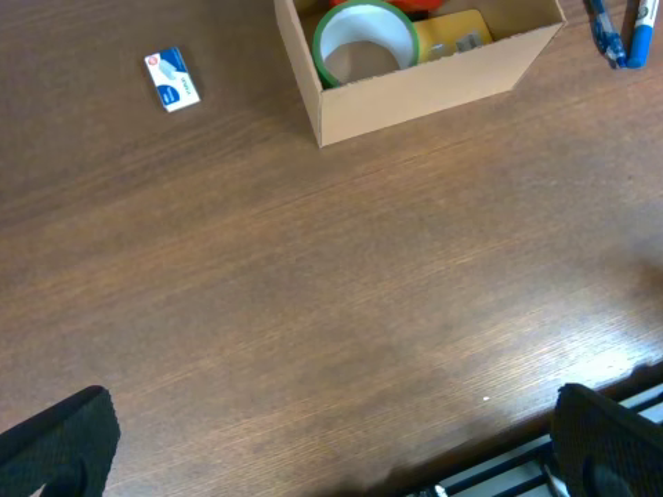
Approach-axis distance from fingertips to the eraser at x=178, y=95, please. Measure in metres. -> Roughly 0.344 metres.
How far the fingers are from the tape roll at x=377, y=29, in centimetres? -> roughly 38.4 centimetres
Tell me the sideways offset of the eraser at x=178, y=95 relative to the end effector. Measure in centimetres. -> 14.3 centimetres left, roughly.
